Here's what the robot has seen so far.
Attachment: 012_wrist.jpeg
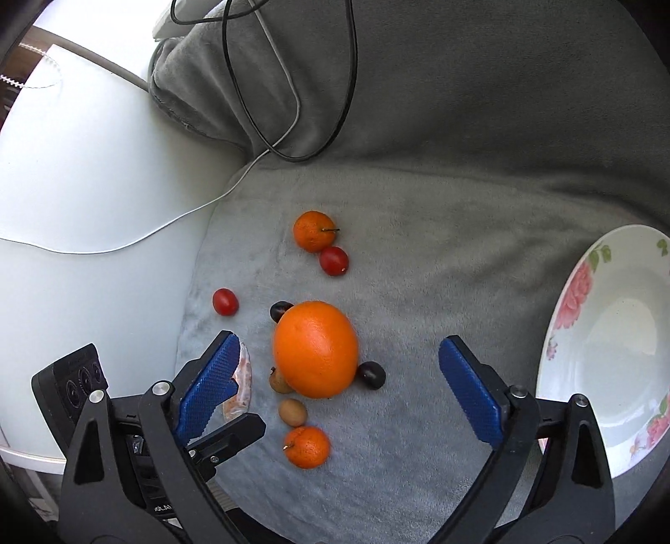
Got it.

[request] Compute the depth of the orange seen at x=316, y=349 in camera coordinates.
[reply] roughly 0.162 meters
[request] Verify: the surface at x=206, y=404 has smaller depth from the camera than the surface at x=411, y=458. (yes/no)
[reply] yes
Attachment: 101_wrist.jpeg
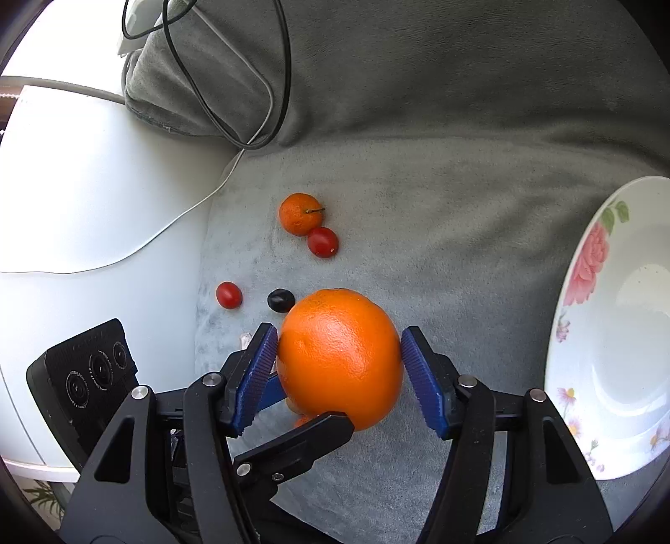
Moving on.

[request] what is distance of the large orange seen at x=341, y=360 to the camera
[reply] roughly 0.101 meters
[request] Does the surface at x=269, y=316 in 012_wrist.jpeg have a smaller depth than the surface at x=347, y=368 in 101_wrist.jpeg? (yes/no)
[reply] no
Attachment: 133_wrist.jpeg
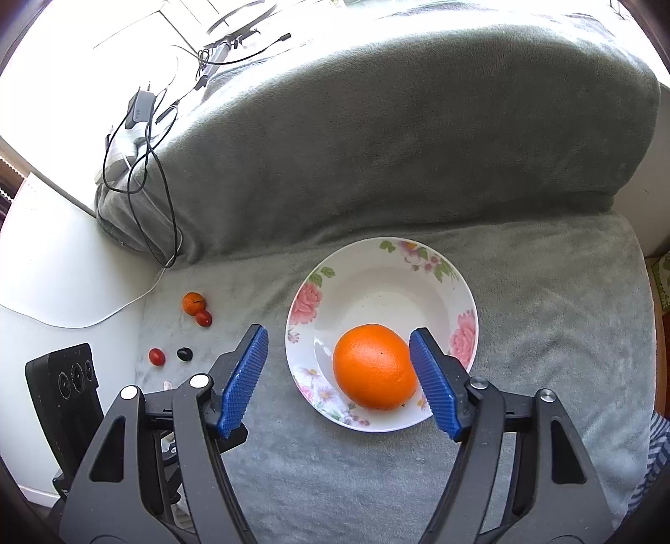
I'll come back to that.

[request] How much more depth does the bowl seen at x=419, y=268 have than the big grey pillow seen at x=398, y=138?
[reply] roughly 0.042 meters
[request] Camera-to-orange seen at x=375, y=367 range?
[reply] roughly 0.174 meters
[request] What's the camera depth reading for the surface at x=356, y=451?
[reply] roughly 0.198 meters
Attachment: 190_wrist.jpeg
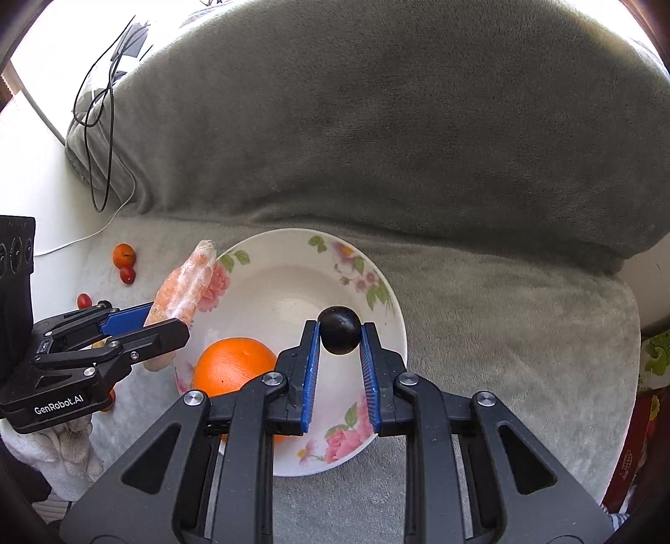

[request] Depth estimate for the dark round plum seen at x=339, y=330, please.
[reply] roughly 0.115 meters
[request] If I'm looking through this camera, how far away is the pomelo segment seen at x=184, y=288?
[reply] roughly 0.140 meters
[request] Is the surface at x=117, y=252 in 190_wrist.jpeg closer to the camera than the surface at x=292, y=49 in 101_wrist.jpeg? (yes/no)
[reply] no
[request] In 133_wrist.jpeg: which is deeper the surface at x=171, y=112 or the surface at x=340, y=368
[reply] the surface at x=171, y=112
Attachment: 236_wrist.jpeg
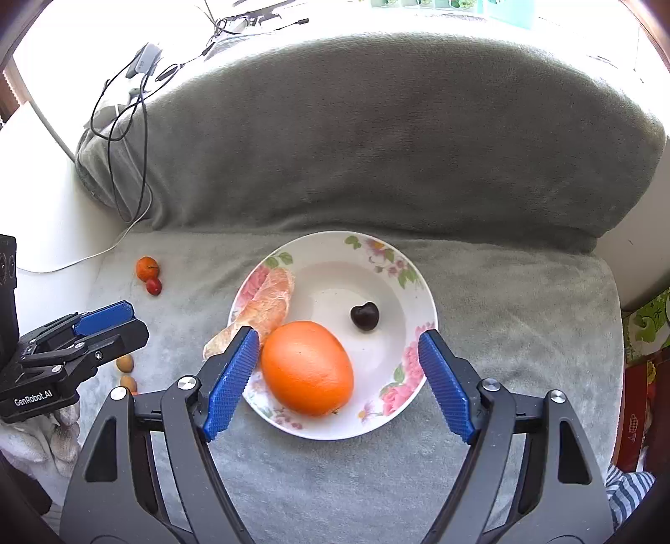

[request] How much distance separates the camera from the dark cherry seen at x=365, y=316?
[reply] roughly 0.208 meters
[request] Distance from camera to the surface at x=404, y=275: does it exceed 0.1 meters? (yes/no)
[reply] yes
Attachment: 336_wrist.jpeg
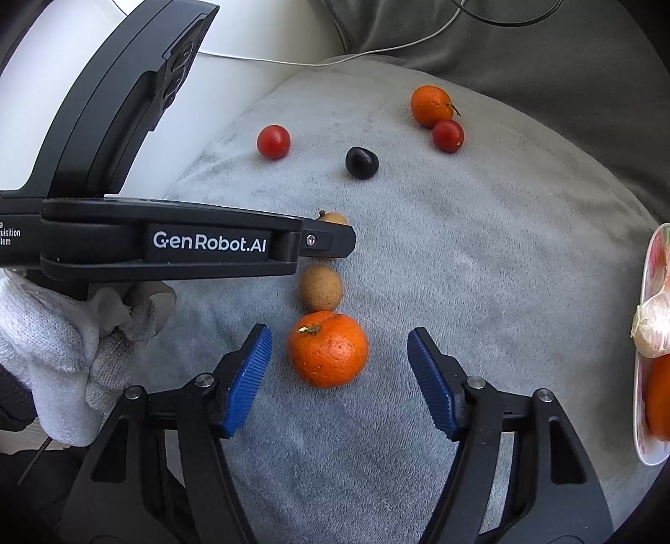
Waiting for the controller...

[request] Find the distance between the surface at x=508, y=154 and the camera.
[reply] roughly 0.150 meters
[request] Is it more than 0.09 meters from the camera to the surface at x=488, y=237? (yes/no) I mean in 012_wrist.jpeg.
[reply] yes
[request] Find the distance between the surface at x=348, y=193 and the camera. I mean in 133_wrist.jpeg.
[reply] roughly 0.257 meters
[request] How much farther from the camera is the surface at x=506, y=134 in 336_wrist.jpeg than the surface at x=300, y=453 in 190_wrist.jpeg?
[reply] 0.026 meters
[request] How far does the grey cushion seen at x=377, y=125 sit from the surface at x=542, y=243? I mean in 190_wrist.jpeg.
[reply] roughly 0.159 meters
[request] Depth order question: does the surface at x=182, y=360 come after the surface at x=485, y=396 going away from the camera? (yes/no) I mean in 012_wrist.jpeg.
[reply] yes
